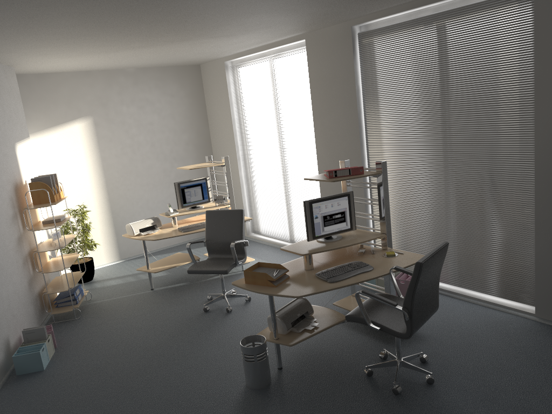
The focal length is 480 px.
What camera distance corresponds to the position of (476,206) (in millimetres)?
4664

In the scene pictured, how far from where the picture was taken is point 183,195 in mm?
6518

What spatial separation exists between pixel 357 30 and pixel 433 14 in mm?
1019

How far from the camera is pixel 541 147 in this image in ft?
13.1

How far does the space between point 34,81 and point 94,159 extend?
4.42ft

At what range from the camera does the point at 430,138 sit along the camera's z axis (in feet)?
16.1

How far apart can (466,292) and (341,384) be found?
78.1 inches

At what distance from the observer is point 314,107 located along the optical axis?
613 centimetres

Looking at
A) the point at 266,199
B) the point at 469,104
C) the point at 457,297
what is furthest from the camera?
the point at 266,199

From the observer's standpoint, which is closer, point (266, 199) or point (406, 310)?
point (406, 310)

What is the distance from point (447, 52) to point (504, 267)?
2.12m

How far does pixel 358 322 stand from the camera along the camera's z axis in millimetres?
3614

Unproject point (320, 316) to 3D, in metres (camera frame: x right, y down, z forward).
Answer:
(0.40, 0.98, 4.28)

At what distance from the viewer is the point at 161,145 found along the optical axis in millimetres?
7946

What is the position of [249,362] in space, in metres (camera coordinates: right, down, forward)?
(-0.21, 1.22, 3.74)

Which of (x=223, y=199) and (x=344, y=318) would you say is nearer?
(x=344, y=318)

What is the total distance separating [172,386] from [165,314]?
1565mm

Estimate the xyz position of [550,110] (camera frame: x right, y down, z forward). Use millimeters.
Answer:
(2222, -778, 3867)

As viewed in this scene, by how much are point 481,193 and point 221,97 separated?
469 cm

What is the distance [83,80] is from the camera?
712 cm

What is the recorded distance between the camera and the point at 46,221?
18.3 ft

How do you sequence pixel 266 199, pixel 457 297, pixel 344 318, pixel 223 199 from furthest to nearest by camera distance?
pixel 266 199 > pixel 223 199 > pixel 457 297 > pixel 344 318

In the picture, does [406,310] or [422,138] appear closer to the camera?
[406,310]
